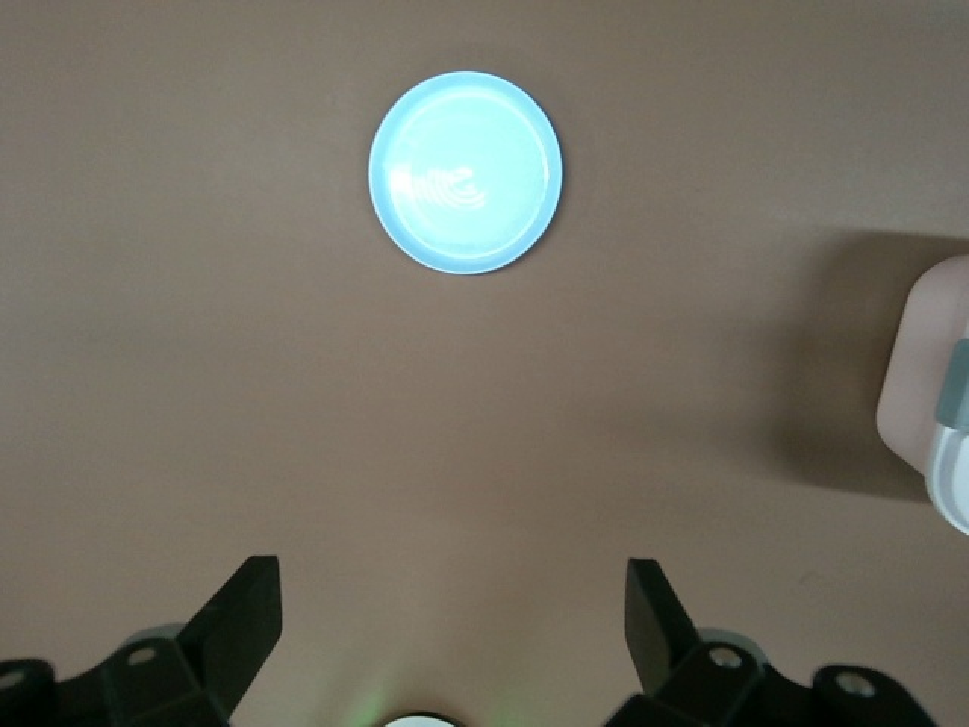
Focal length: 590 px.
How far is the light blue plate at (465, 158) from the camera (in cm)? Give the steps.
True span ≈ 18.5 cm
Edge pixels: (466, 71), (466, 273)
Span in pixels = 273 − 71 = 202 px
Distance from the camera = focal length × true span / span in pixels = 590 × 18.5 / 202 = 54.0 cm
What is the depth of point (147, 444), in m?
0.677
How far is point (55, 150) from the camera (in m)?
0.614
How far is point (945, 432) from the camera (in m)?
0.431
